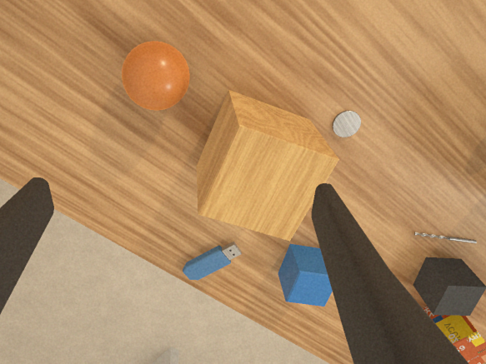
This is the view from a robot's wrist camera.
how far do the fingers have to go forward to get to the block at [261, 167] 8.5cm from the fingertips.
What's the range from the camera to the drill bit? It's about 32.3cm away.
Would you say the cube at [448, 286] is left or right of the gripper? The answer is right.
what's the side-to-side gap from the fingers to the block at [261, 167] 3.5cm right.
Fingertips to the USB stick, what's the distance? Close to 20.6cm.
How far are the fingers' ends from the coin? approx 18.5cm
